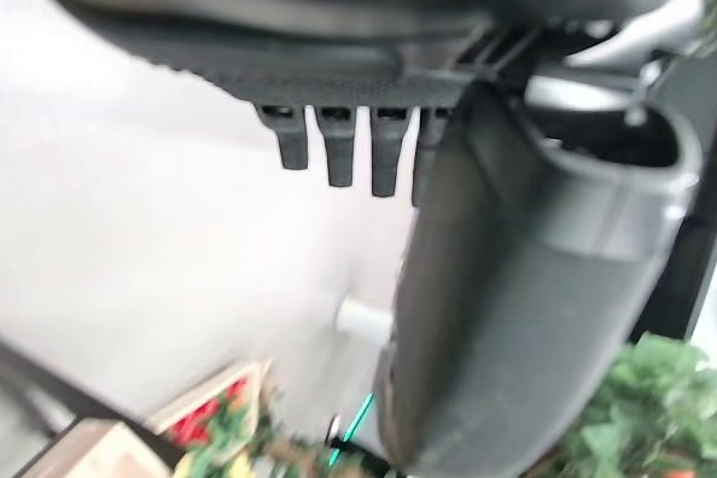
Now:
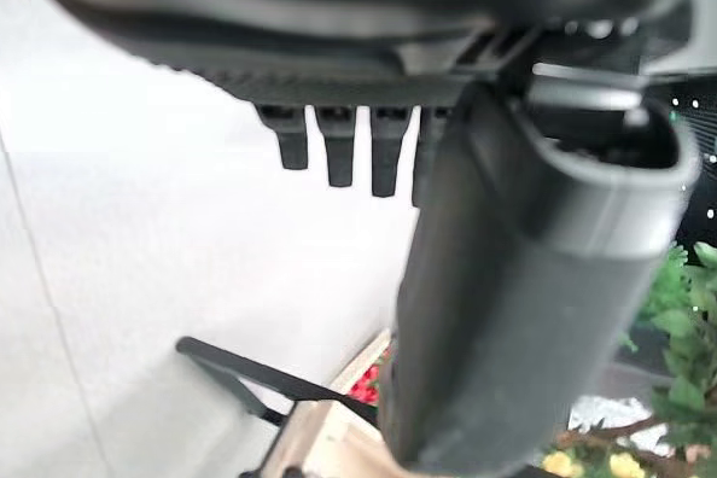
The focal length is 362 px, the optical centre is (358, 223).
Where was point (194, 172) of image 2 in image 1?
[55, 130]
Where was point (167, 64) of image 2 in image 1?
on the gripper
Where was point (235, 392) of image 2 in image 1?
[19, 399]
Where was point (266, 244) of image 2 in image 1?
[121, 236]
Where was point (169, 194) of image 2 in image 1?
[10, 144]
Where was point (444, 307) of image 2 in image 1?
on the gripper
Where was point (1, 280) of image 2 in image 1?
out of view
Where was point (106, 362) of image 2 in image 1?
out of view
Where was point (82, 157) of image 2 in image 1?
out of view
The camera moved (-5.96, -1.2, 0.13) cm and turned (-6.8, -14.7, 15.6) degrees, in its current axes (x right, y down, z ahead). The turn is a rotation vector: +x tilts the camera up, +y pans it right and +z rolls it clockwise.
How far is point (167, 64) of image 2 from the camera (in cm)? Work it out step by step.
Match in image 1: it moves with the camera, so can't triangulate
Estimated depth ≈ 6.4 cm
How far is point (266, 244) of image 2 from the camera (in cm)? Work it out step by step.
Match in image 1: (121, 236)
Lens distortion: small
Corrected for the turn = (121, 236) rotated by (6.8, 14.7, -15.6) degrees = (242, 238)
Shift in x = 242 - 266 = -24 px
Pixels from centre = 242 - 358 = -116 px
Depth = (focal length * move right - pixels from centre * move ahead) / shift = (362 * (-5.96) - (-116) * 0.13) / (-24) = (-2157.52 - (-15.08)) / (-24) = -2142.44 / (-24) = 89.3 cm
